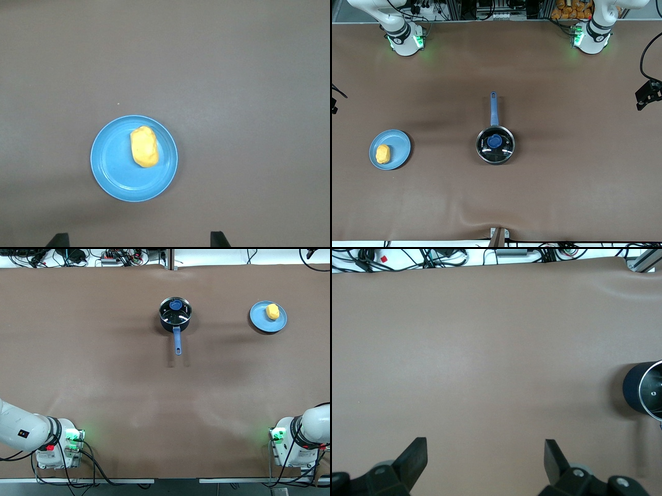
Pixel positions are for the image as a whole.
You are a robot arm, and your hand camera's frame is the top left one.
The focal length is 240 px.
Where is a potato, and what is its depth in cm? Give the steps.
Location: (143, 147)
Edge pixels: (141, 126), (147, 167)
Apparent size = √((147 − 141)² + (167 − 126)²) = 41 px
Actual size ≈ 9.2 cm
Distance = focal length × actual size ÷ apparent size = 240 × 9.2 ÷ 41 = 53.9 cm
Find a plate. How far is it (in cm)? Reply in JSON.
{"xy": [112, 170], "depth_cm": 55.7}
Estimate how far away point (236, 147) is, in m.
0.569
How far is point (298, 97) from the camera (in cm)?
56.9
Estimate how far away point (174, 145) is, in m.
0.545
